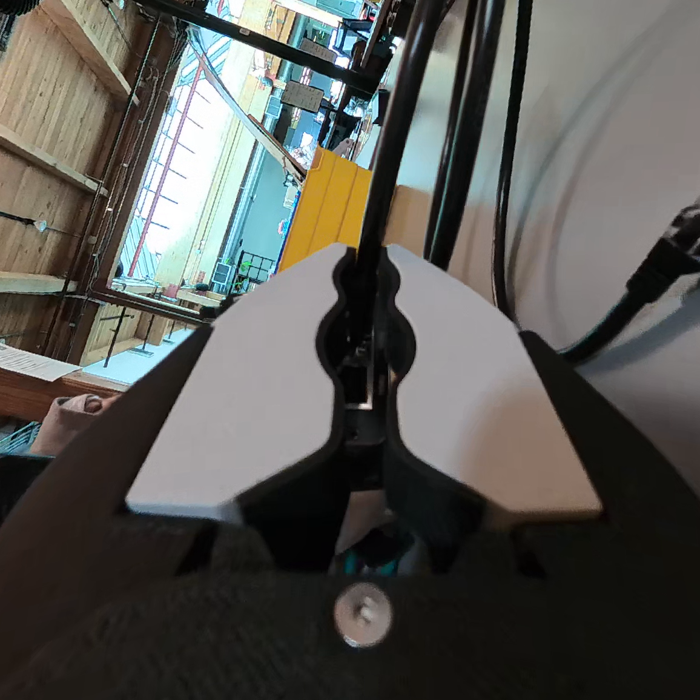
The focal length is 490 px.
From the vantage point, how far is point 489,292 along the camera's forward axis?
240 millimetres

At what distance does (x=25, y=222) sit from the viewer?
4.908 metres

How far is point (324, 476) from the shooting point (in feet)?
0.247

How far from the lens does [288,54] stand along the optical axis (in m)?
1.531

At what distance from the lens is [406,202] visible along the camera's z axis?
1.523 feet

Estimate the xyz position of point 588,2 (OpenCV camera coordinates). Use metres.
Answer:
(0.115, -0.168, 0.205)

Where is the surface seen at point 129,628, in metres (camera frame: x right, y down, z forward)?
(-0.022, 0.027, 0.055)

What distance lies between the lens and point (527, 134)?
0.236 metres

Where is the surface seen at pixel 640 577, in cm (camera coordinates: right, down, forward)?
(3.5, 2.6, 6.2)

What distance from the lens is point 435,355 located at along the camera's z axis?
0.298ft

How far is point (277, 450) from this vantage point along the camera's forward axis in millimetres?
75

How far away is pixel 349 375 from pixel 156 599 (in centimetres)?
11.1

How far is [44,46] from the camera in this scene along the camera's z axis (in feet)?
13.637
